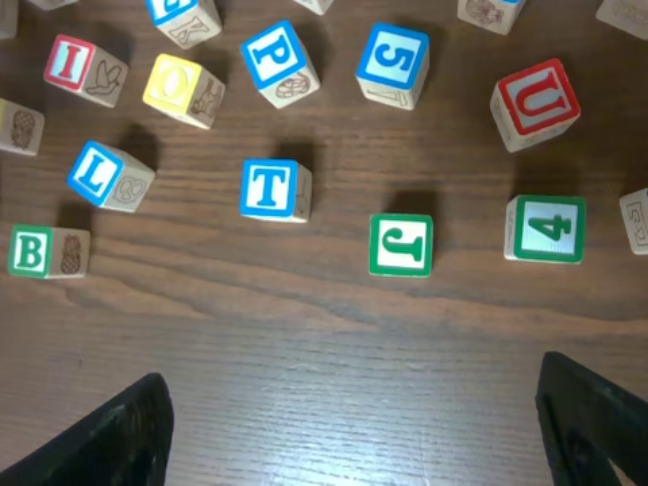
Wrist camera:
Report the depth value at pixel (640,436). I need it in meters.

Approximately 0.062 m.

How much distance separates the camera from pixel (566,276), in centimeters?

Approximately 22.0 cm.

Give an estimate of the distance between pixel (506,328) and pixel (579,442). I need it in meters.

Approximately 0.154 m.

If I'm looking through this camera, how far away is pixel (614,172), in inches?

Approximately 8.5 in.

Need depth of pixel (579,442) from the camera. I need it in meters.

Approximately 0.080 m.

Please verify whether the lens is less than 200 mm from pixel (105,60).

Nope.

